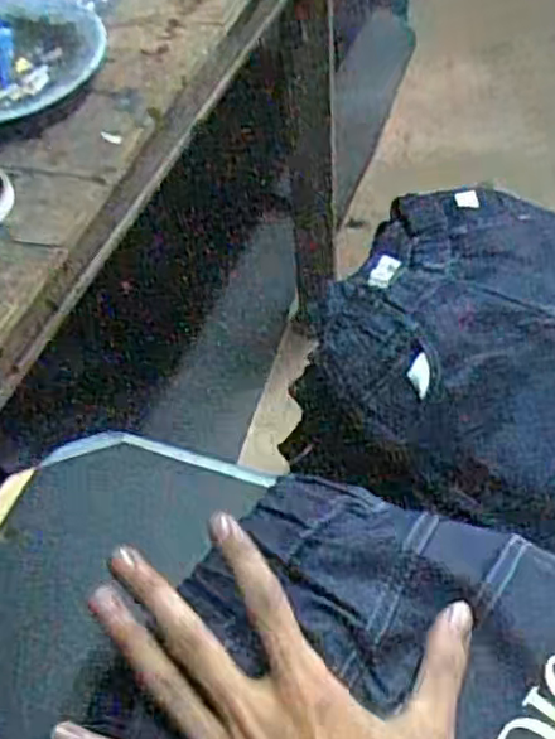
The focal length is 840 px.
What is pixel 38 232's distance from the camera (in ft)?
2.251

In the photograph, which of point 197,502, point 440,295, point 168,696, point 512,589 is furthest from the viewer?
point 440,295

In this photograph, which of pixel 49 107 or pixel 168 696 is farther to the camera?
pixel 49 107

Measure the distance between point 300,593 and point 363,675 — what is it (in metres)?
0.048

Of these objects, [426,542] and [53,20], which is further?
[53,20]

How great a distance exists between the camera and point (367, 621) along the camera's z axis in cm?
39.0

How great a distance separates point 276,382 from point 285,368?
0.029m

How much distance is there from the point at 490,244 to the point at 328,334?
0.640 ft

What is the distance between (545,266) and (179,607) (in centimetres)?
64.6

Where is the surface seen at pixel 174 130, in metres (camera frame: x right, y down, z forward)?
(-0.098, -0.225, 0.819)

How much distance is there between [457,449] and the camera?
87.4cm

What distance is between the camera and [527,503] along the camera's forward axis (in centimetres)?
88.5

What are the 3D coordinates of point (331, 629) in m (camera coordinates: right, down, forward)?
(0.025, 0.123, 0.388)

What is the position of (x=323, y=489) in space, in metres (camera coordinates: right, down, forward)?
(0.025, 0.064, 0.443)

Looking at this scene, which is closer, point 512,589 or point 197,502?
point 512,589

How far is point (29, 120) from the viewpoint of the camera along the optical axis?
749 mm

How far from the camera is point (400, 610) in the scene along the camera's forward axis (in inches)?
15.45

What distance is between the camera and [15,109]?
75.6 cm

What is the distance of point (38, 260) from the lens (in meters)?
0.657

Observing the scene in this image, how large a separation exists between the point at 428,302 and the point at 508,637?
20.07 inches

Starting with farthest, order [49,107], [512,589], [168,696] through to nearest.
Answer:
[49,107], [512,589], [168,696]

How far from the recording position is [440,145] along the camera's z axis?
77.93 inches

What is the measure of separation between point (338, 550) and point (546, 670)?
0.110 meters
